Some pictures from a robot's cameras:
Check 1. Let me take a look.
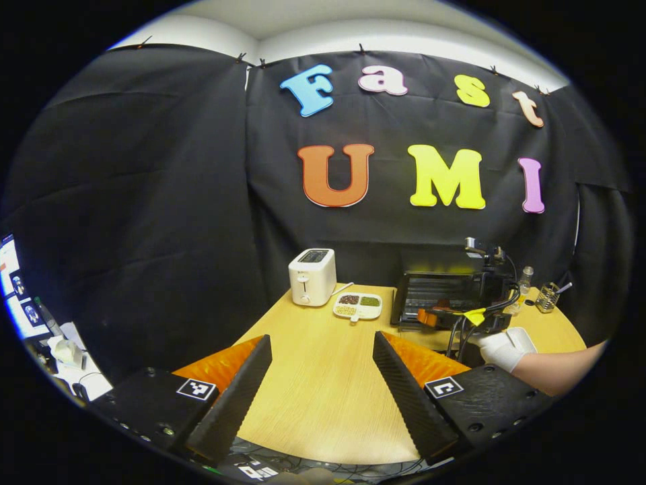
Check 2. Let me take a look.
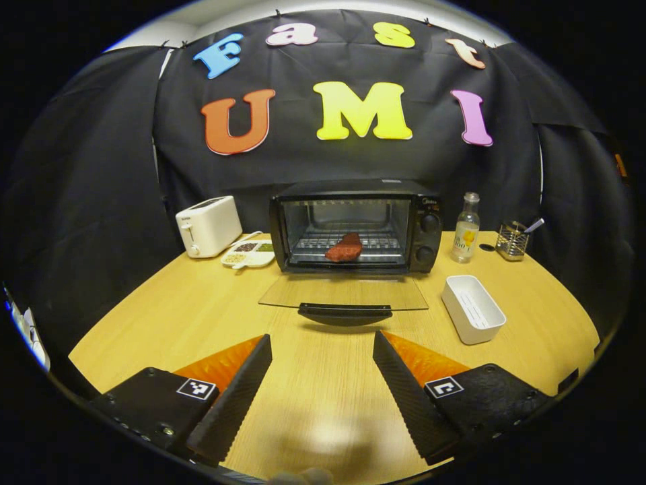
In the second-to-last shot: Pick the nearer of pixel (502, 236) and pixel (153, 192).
Pixel (153, 192)

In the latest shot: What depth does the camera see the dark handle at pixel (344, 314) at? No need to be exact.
285 mm

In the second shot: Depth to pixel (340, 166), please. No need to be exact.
689 mm

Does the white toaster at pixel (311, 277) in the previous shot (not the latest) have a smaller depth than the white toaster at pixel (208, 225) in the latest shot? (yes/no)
No

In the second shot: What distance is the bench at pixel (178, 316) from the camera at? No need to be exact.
334 mm

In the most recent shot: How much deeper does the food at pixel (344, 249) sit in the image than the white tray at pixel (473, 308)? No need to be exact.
134 mm

